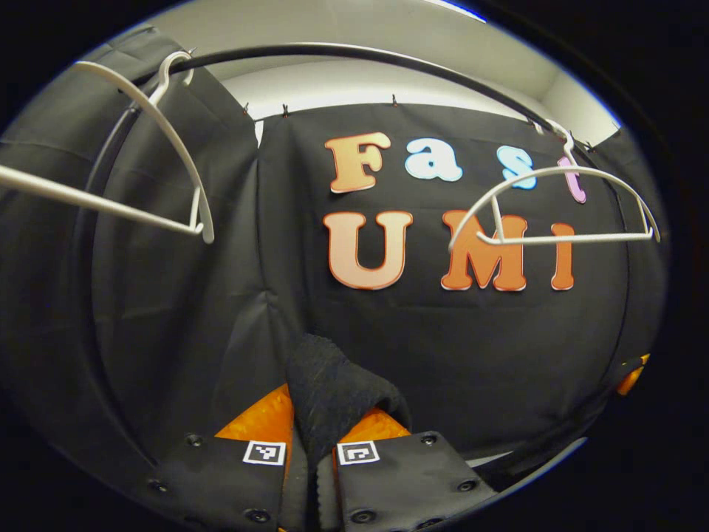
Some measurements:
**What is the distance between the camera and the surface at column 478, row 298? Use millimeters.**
787 millimeters

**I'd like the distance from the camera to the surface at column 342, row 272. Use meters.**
0.935 meters

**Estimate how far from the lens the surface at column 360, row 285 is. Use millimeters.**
915 millimeters

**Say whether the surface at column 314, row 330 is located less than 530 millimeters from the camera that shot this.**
No

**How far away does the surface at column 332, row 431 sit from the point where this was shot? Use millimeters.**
76 millimeters

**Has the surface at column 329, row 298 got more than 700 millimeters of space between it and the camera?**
Yes

